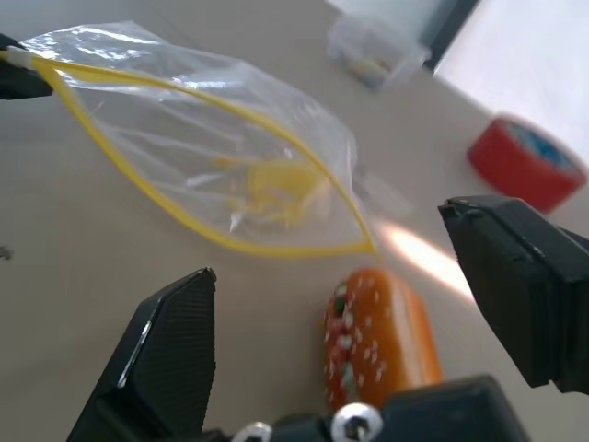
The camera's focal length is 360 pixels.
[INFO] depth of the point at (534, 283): 62 mm
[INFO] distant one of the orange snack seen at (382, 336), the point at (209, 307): the orange snack seen at (382, 336)
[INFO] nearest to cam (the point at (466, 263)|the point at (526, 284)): the point at (526, 284)
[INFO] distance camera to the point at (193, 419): 80 mm
